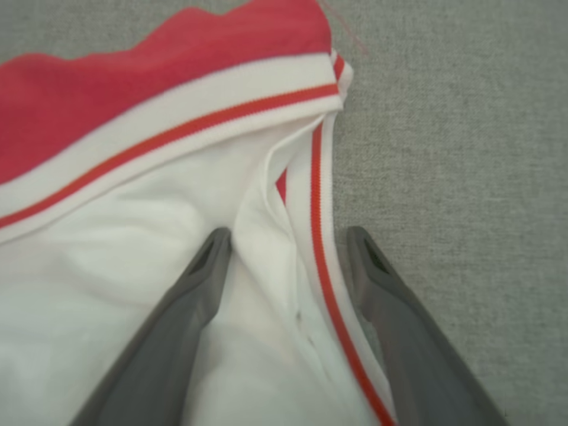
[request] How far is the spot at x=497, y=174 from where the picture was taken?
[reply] About 10.2 centimeters from the camera.
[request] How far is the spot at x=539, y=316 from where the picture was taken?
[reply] About 9.0 centimeters from the camera.
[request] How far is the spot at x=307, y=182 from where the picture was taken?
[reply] About 9.8 centimeters from the camera.
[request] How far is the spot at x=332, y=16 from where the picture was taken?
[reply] About 11.9 centimeters from the camera.
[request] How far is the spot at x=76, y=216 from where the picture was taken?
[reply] About 9.6 centimeters from the camera.
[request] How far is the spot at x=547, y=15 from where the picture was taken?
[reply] About 12.4 centimeters from the camera.
